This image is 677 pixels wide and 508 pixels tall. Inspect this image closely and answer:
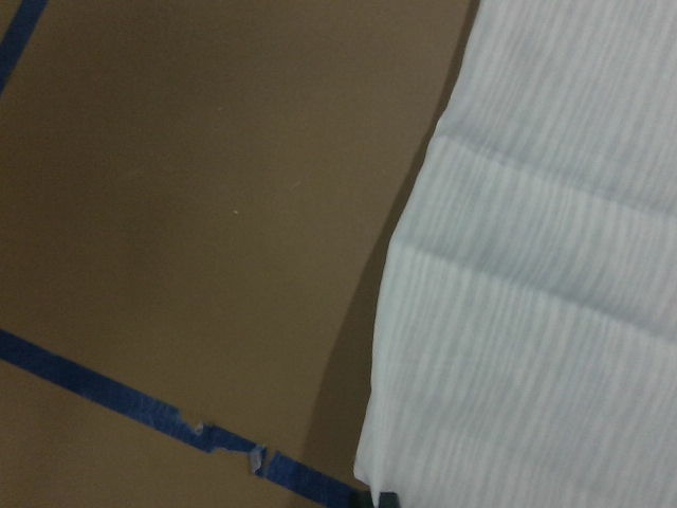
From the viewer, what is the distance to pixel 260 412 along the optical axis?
0.574 feet

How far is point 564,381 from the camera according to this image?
0.566ft

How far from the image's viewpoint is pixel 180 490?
6.81 inches

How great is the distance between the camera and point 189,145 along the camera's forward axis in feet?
0.608

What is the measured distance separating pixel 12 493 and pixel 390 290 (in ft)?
0.503

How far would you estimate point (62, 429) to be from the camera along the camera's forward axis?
0.176 m

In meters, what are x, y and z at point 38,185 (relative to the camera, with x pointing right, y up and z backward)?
(-0.113, 0.027, -0.185)

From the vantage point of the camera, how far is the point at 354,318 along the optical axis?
0.178 meters

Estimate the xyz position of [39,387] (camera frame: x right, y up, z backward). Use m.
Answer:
(-0.108, -0.047, -0.177)

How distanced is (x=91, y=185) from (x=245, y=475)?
120 millimetres

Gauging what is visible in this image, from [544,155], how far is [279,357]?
4.80 inches

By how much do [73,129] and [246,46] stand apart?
0.240 feet

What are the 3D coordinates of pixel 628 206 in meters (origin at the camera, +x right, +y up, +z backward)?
(0.106, 0.018, -0.179)

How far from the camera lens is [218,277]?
0.180 metres

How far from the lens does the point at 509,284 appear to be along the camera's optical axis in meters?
0.176

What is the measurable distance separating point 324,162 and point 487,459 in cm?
12.1

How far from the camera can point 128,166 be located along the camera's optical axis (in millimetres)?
185

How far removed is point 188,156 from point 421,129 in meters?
0.088
